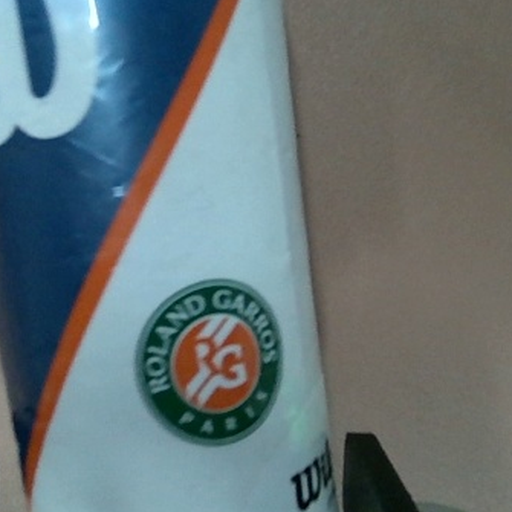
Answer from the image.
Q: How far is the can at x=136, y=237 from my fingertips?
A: 9 cm.
